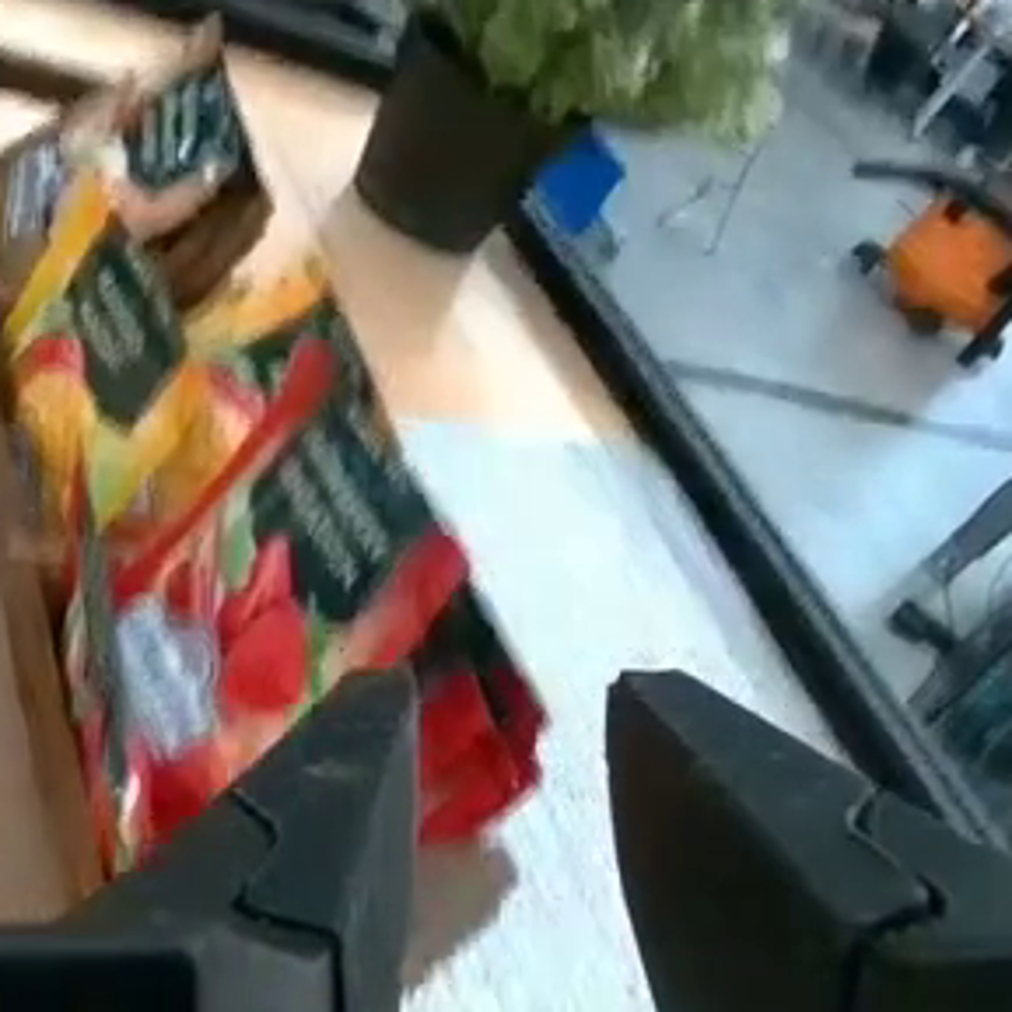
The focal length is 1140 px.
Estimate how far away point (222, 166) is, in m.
0.258
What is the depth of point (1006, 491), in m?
2.551
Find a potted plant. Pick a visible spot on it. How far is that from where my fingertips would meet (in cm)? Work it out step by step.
Where the fingertips would meet: at (511, 696), depth ≈ 10.9 cm
Potted plant: at (600, 15), depth ≈ 37.4 cm
Ahead = object depth − fingertip depth = 37.4 − 10.9 = 26.5 cm
Right of the fingertips ≈ 5.5 cm
Down from the fingertips ≈ -17.9 cm
Straight-line distance = √(ahead² + right² + down²) = √(26.5² + 5.5² + (-17.9)²) = 32.4 cm
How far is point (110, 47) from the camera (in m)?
0.474
